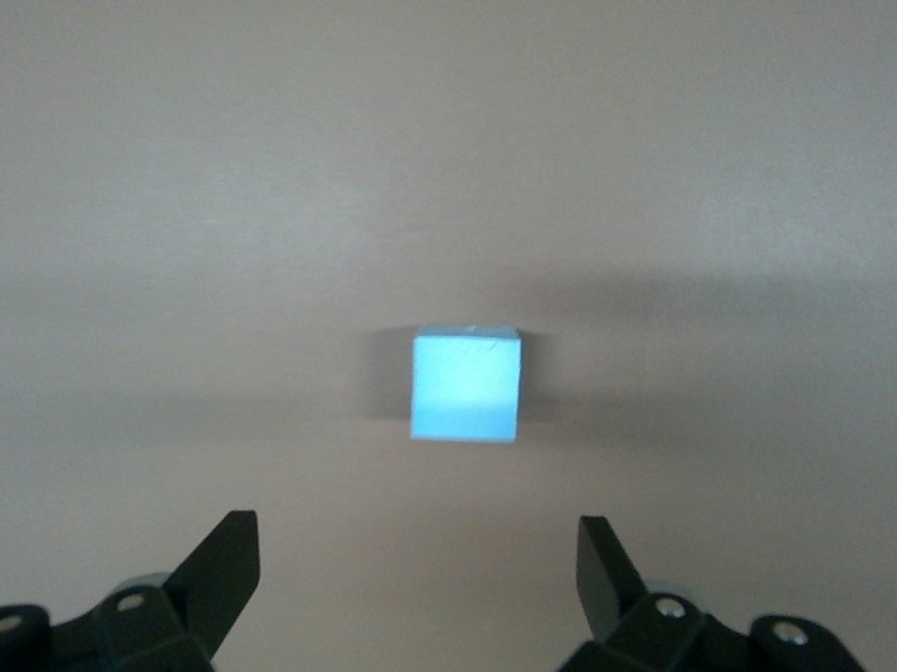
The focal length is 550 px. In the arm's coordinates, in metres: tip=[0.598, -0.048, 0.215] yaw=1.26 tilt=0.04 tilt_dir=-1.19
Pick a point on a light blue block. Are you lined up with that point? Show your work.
Light blue block: pixel (466, 395)
Spot straight below the gripper: (443, 422)
Gap right in the picture ≈ 0.013 m
Gap up in the picture ≈ 0.016 m
Picture right, in the arm's axes = (cos(yaw), sin(yaw)) = (cos(1.26), sin(1.26)) = (0.306, 0.952)
Picture up, in the arm's axes = (-sin(yaw), cos(yaw)) = (-0.952, 0.306)
Move = gap right · picture right + gap up · picture up = 0.013 · (0.306, 0.952) + 0.016 · (-0.952, 0.306) = (-0.011, 0.017) m
Target = tip + move = (0.598, -0.048) + (-0.011, 0.017) = (0.587, -0.031) m
Length of the move = √((-0.011)² + 0.017²) = 0.02025 m
Lined up (within 0.02 m)? 0.02025 ≥ 0.02, so no
